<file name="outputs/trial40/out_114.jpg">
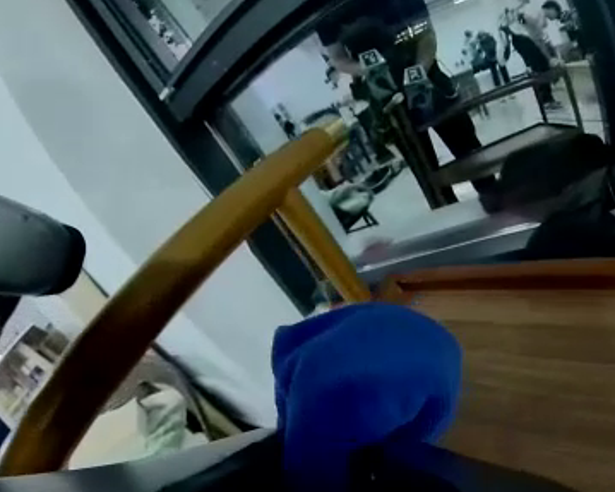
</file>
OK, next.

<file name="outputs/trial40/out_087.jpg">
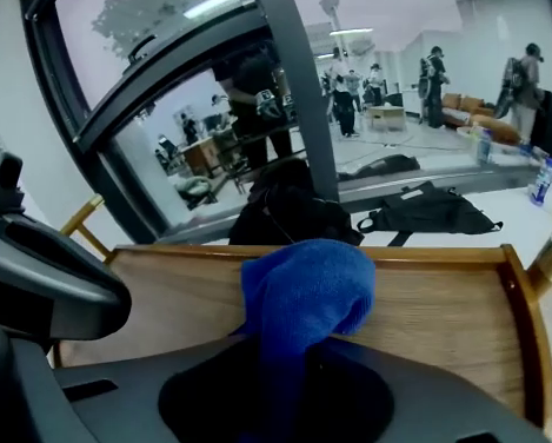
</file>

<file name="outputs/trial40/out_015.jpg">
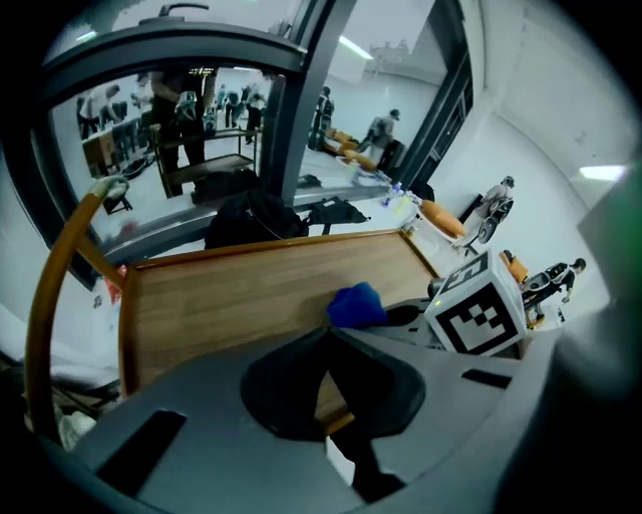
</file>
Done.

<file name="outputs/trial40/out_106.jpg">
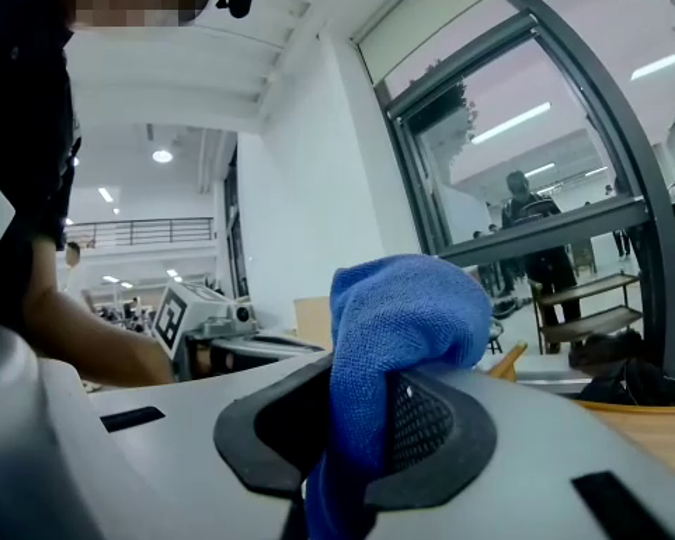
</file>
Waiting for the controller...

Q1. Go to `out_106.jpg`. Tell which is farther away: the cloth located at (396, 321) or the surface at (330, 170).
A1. the surface at (330, 170)

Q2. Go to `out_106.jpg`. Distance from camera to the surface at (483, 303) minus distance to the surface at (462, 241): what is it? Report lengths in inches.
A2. -29.2 in

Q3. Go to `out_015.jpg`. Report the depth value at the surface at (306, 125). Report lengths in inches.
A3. 17.4 in

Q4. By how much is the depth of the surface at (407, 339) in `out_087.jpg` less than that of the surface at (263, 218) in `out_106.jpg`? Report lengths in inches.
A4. 72.6 in

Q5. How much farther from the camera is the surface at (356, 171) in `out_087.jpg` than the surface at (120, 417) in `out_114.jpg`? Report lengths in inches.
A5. 11.8 in

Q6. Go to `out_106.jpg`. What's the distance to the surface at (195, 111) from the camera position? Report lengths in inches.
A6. 53.0 in

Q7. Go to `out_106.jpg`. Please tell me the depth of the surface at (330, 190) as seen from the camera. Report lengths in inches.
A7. 40.1 in

